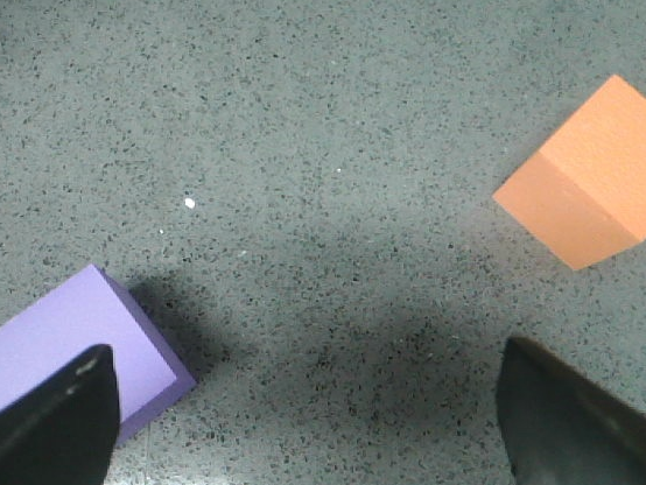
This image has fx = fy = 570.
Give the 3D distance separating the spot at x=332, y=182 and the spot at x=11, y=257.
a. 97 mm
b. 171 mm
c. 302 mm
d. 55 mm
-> b. 171 mm
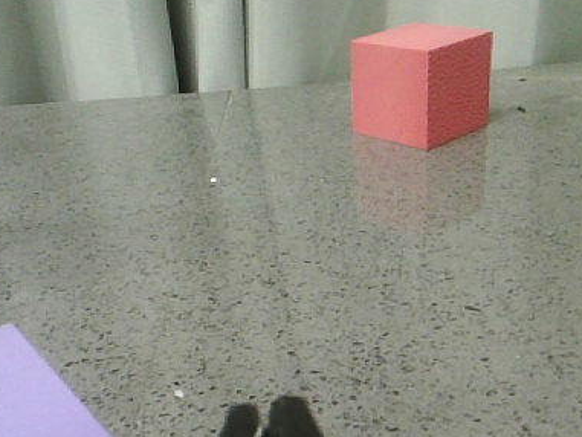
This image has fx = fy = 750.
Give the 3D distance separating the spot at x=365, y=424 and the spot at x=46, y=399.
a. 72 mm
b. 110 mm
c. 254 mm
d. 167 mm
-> b. 110 mm
